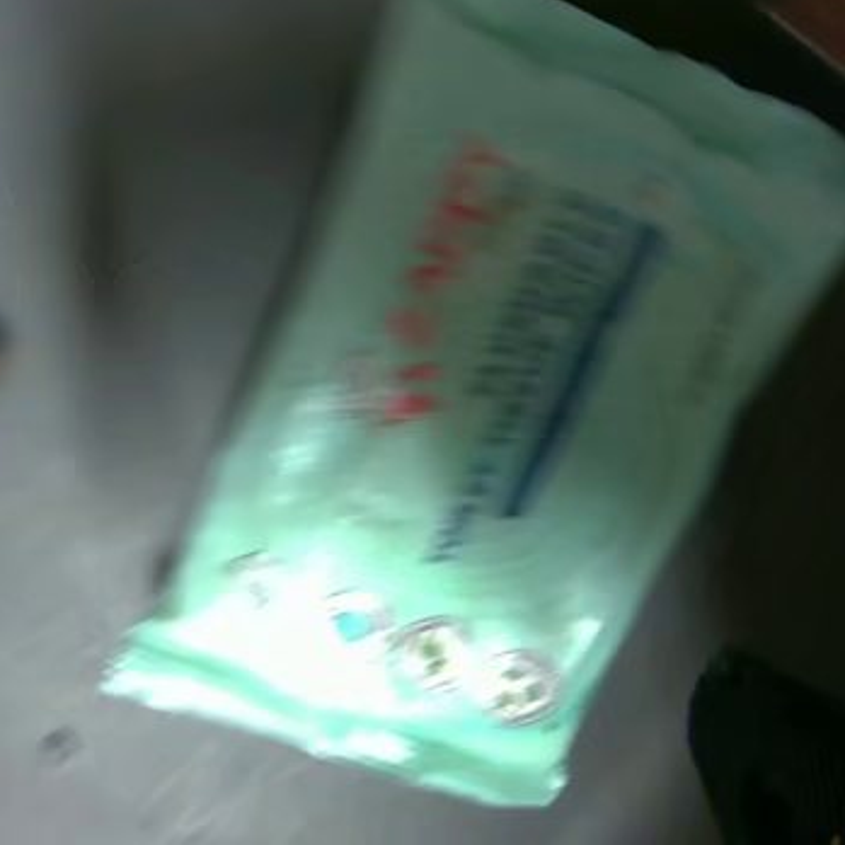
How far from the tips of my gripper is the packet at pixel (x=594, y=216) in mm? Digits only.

81

